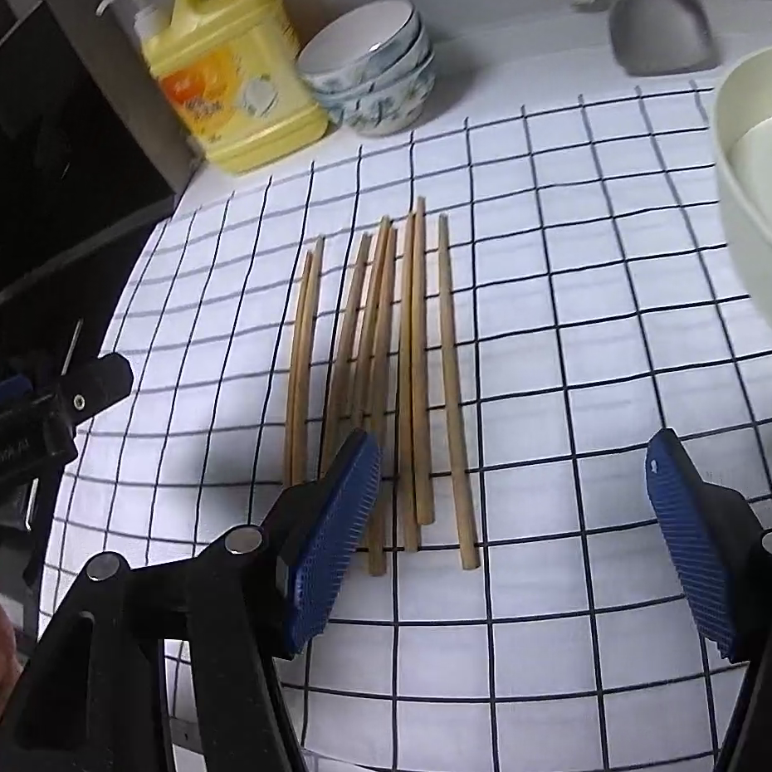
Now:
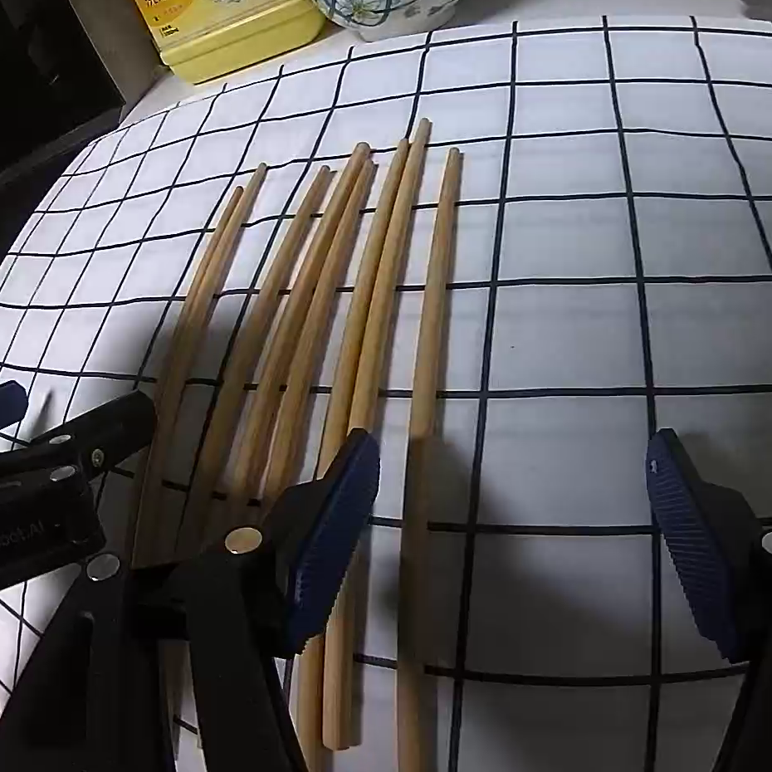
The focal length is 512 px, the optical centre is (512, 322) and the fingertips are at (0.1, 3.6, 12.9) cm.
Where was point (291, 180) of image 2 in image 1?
[343, 244]
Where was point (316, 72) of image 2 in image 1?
[340, 167]
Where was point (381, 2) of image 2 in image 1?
[375, 114]
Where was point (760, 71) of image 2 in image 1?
[627, 127]
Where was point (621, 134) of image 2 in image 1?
[538, 190]
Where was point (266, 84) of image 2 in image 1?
[304, 177]
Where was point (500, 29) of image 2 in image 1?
[456, 126]
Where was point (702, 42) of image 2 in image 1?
[587, 114]
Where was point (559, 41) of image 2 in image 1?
[495, 130]
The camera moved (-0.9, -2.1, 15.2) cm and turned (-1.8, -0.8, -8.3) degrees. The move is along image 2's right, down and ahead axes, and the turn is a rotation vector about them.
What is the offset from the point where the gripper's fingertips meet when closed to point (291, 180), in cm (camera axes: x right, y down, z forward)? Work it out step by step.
In image 1: (343, 244)
Lens distortion: too large to triangulate
Depth ≈ 21.4 cm
Right of the camera ≈ -10.2 cm
Down from the camera ≈ -6.5 cm
Offset = (right, down, depth) − fingertips = (-10.2, -6.5, 21.4) − (0.1, 3.6, 12.9) = (-10.3, -10.1, 8.5) cm
Would the fingertips close on that exact spot? no
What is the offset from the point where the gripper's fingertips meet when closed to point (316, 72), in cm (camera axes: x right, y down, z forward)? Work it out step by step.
In image 1: (340, 167)
Lens distortion: too large to triangulate
Depth ≈ 25.2 cm
Right of the camera ≈ -11.2 cm
Down from the camera ≈ -14.3 cm
Offset = (right, down, depth) − fingertips = (-11.2, -14.3, 25.2) − (0.1, 3.6, 12.9) = (-11.3, -17.9, 12.3) cm
Would the fingertips close on that exact spot? no
